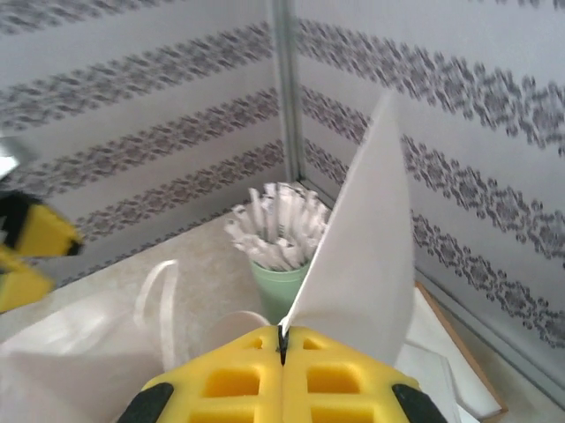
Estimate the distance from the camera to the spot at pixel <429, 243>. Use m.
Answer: 0.620
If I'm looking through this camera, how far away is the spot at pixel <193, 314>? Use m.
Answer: 0.629
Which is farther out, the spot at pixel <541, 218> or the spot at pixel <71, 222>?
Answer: spot at pixel <71, 222>
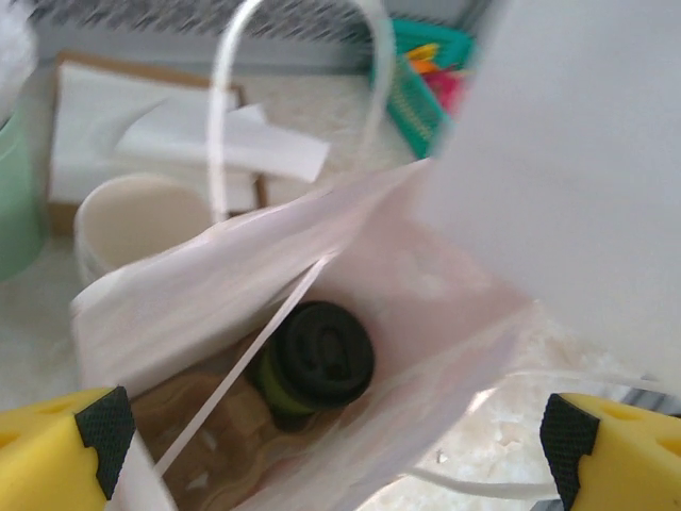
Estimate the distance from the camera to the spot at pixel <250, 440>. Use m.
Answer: 0.347
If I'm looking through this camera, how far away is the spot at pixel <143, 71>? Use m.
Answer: 0.495
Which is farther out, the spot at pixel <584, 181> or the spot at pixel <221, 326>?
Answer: spot at pixel <221, 326>
